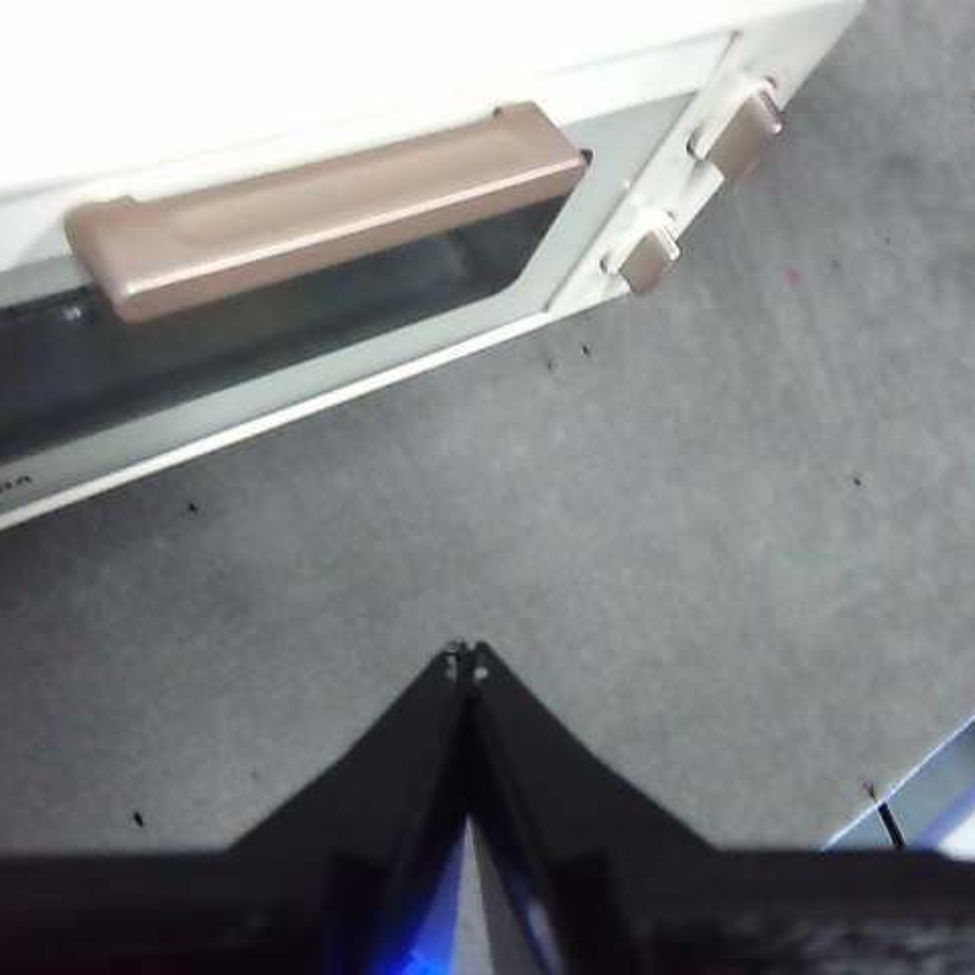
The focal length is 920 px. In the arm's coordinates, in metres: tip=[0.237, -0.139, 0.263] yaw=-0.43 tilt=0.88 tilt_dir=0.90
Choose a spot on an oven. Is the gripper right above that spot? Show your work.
Oven: at (655, 122)
Spot straight below the gripper: (277, 884)
Offset right in the image ≈ 0.091 m
Offset up in the image ≈ 0.232 m
Image right, in the arm's axes = (cos(yaw), sin(yaw)) = (cos(-0.43), sin(-0.43)) = (0.909, -0.417)
Image up, in the arm's axes = (-sin(yaw), cos(yaw)) = (0.417, 0.909)
Move = offset right × image right + offset up × image up = 0.091 × (0.909, -0.417) + 0.232 × (0.417, 0.909) = (0.179, 0.173) m
New position = tip + move = (0.237, -0.139) + (0.179, 0.173) = (0.416, 0.034) m
Distance to move = √(0.179² + 0.173²) = 0.249 m
Lined up (within 0.02 m)? 0.249 ≥ 0.02, so no
